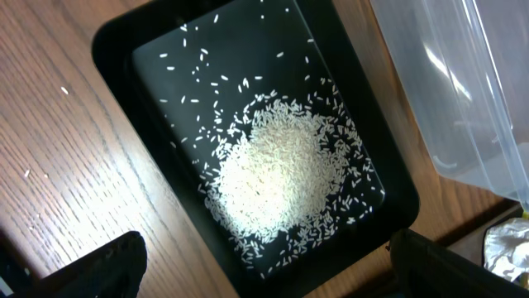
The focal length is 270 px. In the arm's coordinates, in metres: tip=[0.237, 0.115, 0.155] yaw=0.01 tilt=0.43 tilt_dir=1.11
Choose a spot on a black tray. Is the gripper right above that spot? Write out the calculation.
Black tray: pixel (124, 36)
Going straight down, the gripper lands at: (230, 172)
Error right in the picture ≈ -0.085 m
Error up in the picture ≈ 0.111 m
Picture right, in the arm's axes = (cos(yaw), sin(yaw)) = (cos(0.01), sin(0.01)) = (1.000, 0.010)
Picture up, in the arm's axes = (-sin(yaw), cos(yaw)) = (-0.010, 1.000)
Move = error right * picture right + error up * picture up = -0.085 * (1.000, 0.010) + 0.111 * (-0.010, 1.000) = (-0.086, 0.110) m
Goal = tip + move = (0.237, 0.115) + (-0.086, 0.110) = (0.151, 0.225) m
Length of the move = sqrt((-0.086)^2 + 0.110^2) = 0.140 m
Lined up (within 0.02 m)? 0.140 >= 0.02, so no
